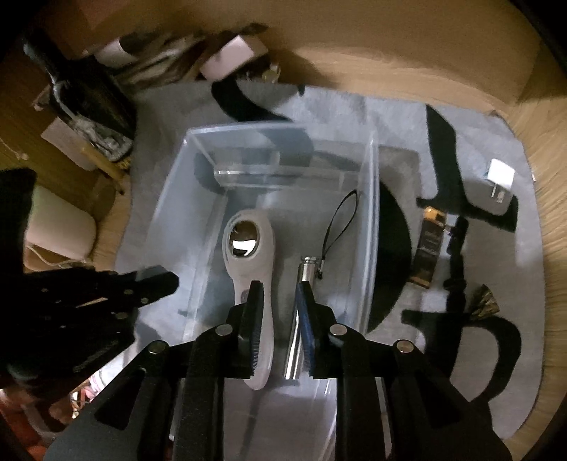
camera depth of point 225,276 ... 7.9 in.
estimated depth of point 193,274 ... 8.2 in.
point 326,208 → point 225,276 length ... 4.5 in.
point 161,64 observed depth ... 6.4 in.
